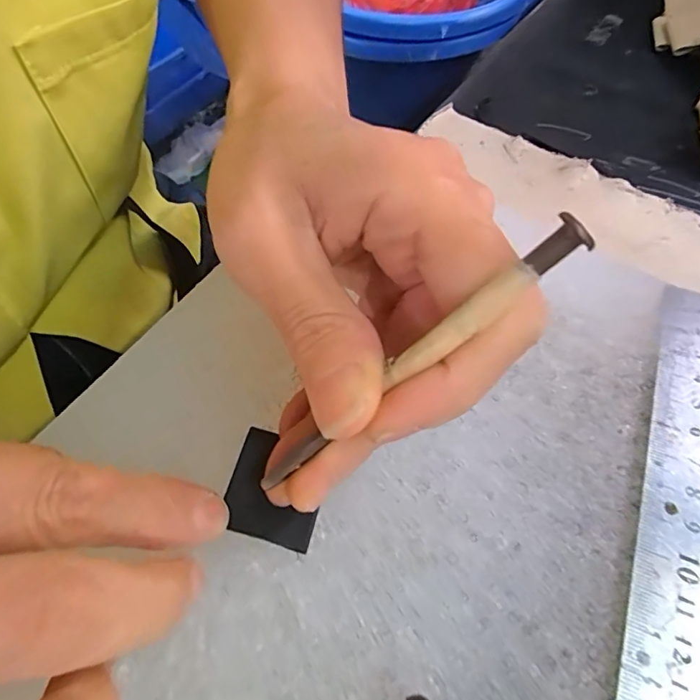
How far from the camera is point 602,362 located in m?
0.167

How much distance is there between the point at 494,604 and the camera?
0.130m

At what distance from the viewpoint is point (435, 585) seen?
132 mm

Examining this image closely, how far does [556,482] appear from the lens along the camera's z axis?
0.146 metres

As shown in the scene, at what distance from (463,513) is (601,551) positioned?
3.8 centimetres

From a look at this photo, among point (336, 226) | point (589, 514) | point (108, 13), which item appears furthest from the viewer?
point (108, 13)

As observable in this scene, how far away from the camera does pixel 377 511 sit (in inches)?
5.57

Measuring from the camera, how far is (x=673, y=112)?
31.6 cm

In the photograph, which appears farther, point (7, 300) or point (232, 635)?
point (7, 300)

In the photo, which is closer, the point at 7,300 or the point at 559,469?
the point at 559,469

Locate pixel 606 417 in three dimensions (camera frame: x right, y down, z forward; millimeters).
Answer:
(81, 21, 157)

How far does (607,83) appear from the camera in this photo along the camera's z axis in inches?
12.59

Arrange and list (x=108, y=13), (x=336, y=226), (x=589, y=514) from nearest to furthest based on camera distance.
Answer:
1. (x=336, y=226)
2. (x=589, y=514)
3. (x=108, y=13)

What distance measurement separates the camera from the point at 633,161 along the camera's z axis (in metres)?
0.283

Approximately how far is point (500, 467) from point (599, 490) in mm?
29

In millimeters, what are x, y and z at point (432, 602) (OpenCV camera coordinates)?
(22, 66, 130)

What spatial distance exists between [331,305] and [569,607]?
10.0cm

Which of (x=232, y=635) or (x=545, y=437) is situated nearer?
(x=232, y=635)

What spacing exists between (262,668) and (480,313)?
10.0cm

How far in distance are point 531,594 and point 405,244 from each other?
0.097 metres

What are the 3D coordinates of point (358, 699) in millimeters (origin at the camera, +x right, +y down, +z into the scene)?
(2, 84, 119)

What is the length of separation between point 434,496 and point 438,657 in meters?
0.039

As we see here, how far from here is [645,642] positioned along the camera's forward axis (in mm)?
123
